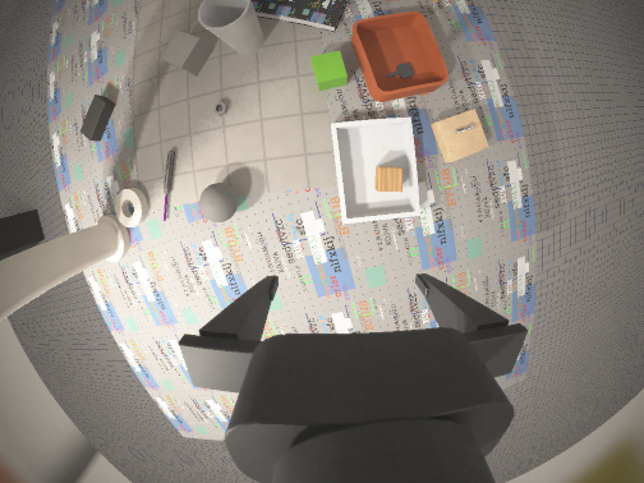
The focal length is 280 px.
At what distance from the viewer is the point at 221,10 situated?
0.256 m

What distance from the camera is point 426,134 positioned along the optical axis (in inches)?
14.17

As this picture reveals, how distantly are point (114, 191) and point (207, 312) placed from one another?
28.8 centimetres

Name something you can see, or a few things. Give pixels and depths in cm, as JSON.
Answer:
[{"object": "tray", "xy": [362, 169], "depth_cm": 37.6}, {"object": "box", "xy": [461, 139], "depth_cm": 33.3}, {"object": "ball", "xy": [219, 202], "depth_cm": 34.7}, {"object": "cube", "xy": [389, 179], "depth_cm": 34.6}, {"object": "nut", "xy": [224, 110], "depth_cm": 35.4}, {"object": "key", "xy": [403, 70], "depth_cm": 33.1}]

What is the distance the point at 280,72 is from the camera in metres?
0.346

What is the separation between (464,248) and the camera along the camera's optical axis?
402 millimetres

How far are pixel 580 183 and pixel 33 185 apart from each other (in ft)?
13.045

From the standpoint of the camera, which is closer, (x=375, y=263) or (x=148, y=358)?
(x=375, y=263)

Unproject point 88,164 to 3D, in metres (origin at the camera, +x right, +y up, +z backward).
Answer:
(-0.465, 0.147, -0.394)

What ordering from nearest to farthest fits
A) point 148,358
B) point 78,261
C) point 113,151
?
point 78,261, point 113,151, point 148,358

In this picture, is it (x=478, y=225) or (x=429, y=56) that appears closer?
(x=429, y=56)

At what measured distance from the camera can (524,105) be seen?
106.8cm

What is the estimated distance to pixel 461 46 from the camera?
0.316 metres

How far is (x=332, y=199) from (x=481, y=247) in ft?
0.837

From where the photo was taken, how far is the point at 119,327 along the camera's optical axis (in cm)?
48.8

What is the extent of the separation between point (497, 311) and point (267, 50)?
0.591 meters

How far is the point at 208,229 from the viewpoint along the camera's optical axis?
0.414 metres

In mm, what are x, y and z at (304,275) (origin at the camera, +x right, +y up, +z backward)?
(-27, -53, -426)
